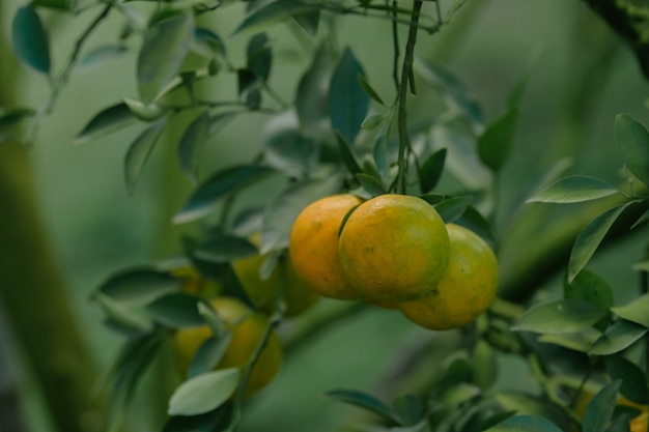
Checking the green leaf at <219, 190> against the point at <331, 234>, the farther from the camera turns out to be the green leaf at <219, 190>.
Measured from the camera, the citrus fruit cluster at <395, 258> is 83 centimeters away.
The image puts the orange fruit at <394, 248> at a depth of 83 centimeters.
